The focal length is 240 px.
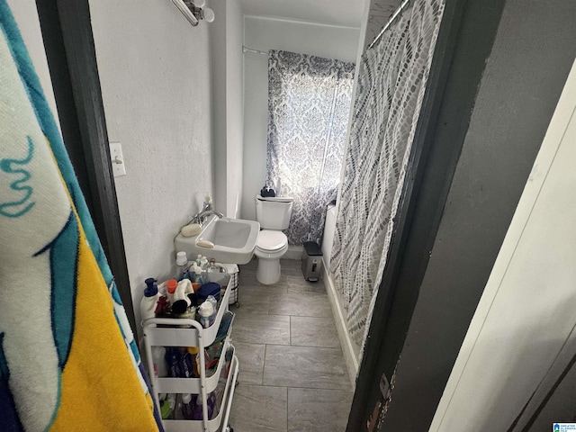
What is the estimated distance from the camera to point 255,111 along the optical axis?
2.39 m

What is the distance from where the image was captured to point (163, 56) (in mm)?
995

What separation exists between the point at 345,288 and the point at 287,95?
5.90ft

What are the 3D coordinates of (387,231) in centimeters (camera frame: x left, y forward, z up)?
(-47, 114, -7)

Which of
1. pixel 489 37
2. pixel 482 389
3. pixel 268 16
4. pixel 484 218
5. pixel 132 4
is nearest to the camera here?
pixel 489 37

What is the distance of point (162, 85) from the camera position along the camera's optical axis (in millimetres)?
1004

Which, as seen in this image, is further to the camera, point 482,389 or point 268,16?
point 268,16

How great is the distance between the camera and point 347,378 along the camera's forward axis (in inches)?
59.2

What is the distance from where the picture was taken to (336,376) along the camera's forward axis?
1512 mm

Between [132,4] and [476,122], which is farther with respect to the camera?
[132,4]

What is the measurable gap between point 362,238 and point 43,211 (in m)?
1.44

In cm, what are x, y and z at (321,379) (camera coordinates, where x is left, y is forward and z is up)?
(-21, 149, -100)

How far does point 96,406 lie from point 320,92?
2498 millimetres

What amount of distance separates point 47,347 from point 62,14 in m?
0.57

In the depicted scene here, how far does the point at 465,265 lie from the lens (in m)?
0.43

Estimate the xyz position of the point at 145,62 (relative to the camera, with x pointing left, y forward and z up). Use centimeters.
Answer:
(52, 88, 56)

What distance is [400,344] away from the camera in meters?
0.49

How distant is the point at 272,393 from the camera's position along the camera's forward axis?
1.38 metres

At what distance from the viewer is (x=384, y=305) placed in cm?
53

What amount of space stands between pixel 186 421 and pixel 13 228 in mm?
1197

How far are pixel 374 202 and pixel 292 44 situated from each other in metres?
1.83

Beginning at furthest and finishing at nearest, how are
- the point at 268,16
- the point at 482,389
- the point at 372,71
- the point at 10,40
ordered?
1. the point at 268,16
2. the point at 372,71
3. the point at 482,389
4. the point at 10,40

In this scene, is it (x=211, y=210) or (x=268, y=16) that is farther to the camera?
(x=268, y=16)
